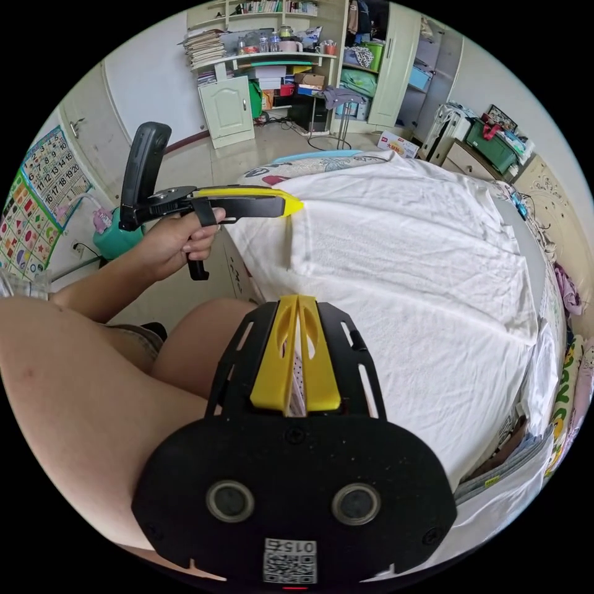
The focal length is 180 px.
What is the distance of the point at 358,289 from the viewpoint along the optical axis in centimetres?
19.6

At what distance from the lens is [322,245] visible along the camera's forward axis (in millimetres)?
215

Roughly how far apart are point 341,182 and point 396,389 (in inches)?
12.78

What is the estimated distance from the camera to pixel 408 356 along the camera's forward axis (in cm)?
17.1

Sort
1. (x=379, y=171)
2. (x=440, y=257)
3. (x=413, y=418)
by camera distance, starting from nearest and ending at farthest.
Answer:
1. (x=413, y=418)
2. (x=440, y=257)
3. (x=379, y=171)

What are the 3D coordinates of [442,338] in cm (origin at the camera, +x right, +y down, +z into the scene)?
(18.8, 4.9, 17.7)

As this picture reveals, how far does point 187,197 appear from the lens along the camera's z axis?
146 mm

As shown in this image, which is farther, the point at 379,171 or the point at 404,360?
the point at 379,171

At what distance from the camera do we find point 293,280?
0.20m

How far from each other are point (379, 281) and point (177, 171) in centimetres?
203.1

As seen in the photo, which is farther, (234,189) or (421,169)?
(421,169)

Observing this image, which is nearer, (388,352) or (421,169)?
(388,352)

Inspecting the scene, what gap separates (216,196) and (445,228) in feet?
1.25

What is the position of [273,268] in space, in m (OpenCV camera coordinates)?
(-0.027, -0.038, 0.205)

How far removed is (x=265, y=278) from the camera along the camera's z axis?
20.4 cm

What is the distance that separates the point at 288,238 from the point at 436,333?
9.01 inches

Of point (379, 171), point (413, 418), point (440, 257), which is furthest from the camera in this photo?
point (379, 171)

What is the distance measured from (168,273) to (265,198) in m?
0.15

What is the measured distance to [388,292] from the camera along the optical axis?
0.643 feet

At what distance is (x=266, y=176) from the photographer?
281mm

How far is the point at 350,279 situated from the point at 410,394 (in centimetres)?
15.2

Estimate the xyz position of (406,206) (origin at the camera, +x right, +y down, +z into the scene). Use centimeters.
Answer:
(20.0, -17.2, 25.6)

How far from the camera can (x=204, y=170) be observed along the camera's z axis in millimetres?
1164
